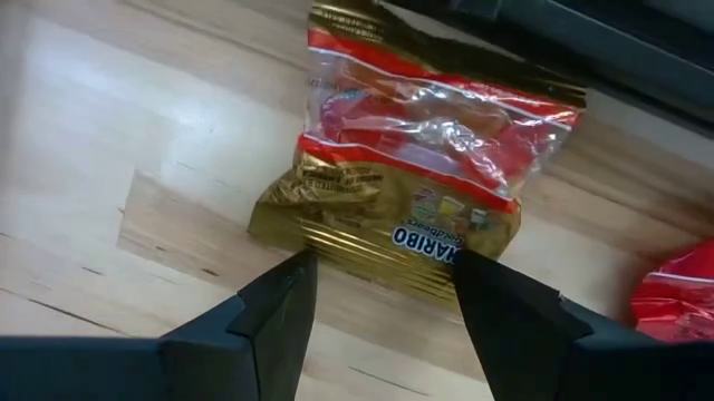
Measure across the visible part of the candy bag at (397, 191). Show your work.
Physical span ≈ 6.5 cm
Edges: (365, 278), (454, 40)
Apparent span = √((454 - 365)² + (278 - 40)²) = 254 px
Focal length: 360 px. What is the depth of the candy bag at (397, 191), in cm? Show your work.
Depth = focal length · physical span / apparent span = 360 · 6.5 / 254 = 9.2 cm
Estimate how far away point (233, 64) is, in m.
0.088
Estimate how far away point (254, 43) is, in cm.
8.6
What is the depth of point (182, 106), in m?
0.091
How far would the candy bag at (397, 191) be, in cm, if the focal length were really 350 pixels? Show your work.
Depth = focal length · physical span / apparent span = 350 · 6.5 / 254 = 9.0 cm
